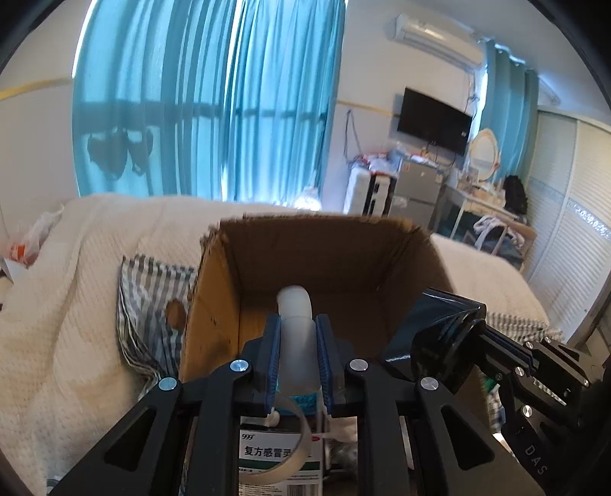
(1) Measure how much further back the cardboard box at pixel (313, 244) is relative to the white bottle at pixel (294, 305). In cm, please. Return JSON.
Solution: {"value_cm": 11.8}
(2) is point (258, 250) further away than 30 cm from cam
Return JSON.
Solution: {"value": false}
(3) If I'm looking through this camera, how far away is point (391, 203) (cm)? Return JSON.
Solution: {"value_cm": 163.4}
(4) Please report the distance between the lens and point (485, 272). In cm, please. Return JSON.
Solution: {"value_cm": 41.6}
